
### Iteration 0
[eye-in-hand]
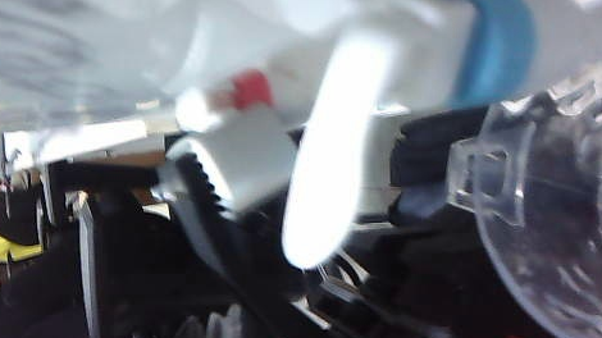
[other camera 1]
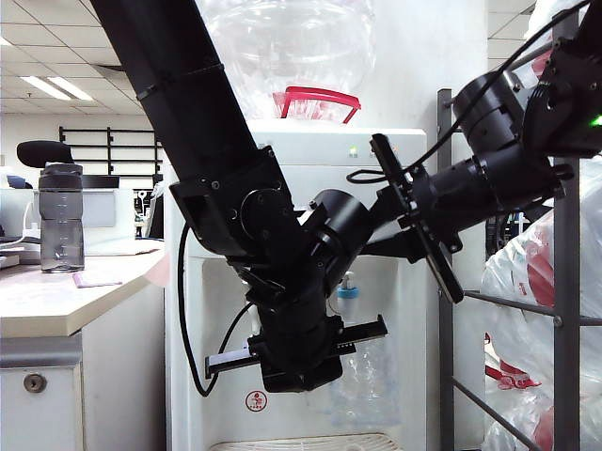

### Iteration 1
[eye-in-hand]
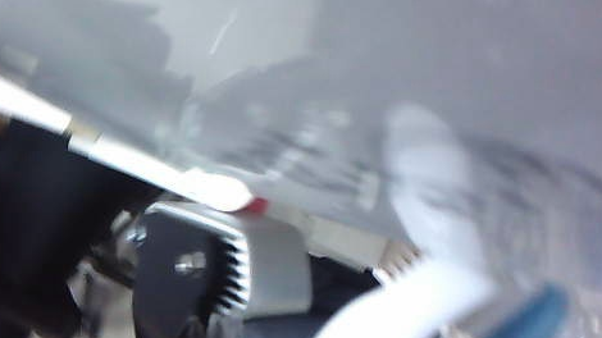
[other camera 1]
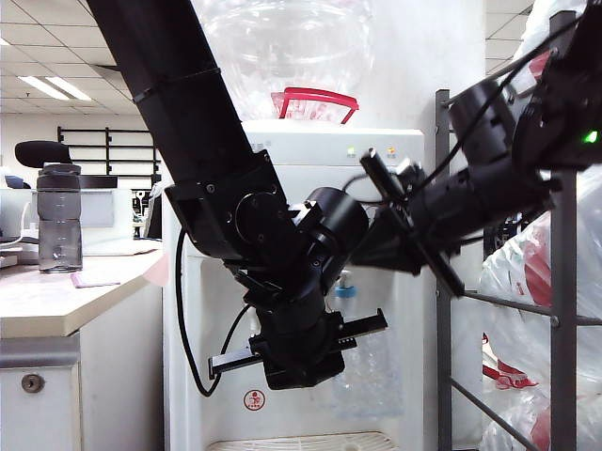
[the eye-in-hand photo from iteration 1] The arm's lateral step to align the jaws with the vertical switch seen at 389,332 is 3.7cm right.
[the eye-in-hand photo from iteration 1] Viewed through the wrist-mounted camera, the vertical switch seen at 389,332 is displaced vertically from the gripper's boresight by 2.6cm down.
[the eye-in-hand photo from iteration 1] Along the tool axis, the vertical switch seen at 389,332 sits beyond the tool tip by 1.9cm.
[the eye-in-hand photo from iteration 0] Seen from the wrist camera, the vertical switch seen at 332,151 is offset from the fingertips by 2.3cm right.
